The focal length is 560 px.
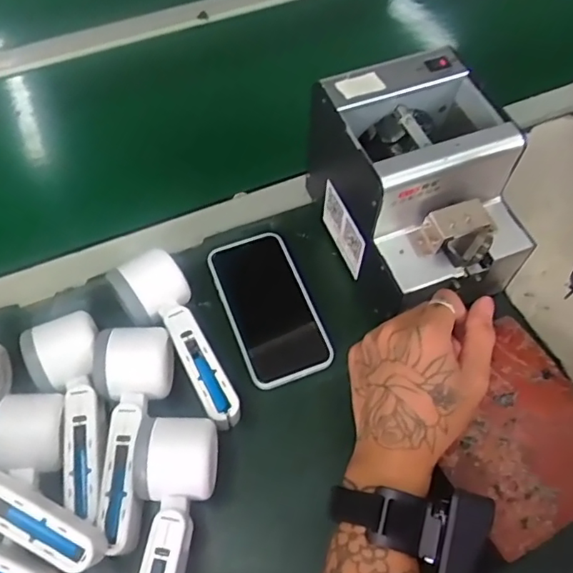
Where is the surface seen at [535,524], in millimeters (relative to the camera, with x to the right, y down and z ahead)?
(171, 163, 381)

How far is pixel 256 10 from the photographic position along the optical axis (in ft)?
2.58

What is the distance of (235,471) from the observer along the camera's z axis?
0.43 meters

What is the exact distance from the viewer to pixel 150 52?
0.94 metres

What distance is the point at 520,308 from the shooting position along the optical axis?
516 millimetres

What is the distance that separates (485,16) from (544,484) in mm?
995

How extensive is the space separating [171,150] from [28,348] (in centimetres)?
80.1

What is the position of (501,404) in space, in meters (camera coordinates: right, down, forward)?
(0.165, 0.091, 0.426)

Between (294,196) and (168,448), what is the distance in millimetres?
292

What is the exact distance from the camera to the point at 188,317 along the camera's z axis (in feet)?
1.50

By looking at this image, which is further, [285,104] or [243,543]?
[285,104]

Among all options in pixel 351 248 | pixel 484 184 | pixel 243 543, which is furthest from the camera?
pixel 351 248

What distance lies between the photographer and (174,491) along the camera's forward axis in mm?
394

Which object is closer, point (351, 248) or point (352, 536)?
point (352, 536)

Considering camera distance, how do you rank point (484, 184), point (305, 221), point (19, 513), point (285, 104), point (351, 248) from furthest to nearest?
point (285, 104) > point (305, 221) > point (351, 248) > point (484, 184) > point (19, 513)

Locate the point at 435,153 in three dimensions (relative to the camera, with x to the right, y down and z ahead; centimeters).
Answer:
(11.1, -9.9, 41.6)

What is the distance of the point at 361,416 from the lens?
0.40 m

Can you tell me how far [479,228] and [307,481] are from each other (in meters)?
0.24

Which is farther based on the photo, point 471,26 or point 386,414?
point 471,26

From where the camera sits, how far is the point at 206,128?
1115 millimetres

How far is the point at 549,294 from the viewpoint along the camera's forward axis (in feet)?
1.71

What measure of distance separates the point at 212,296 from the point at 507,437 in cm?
27.5

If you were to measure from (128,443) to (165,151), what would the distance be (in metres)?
0.87
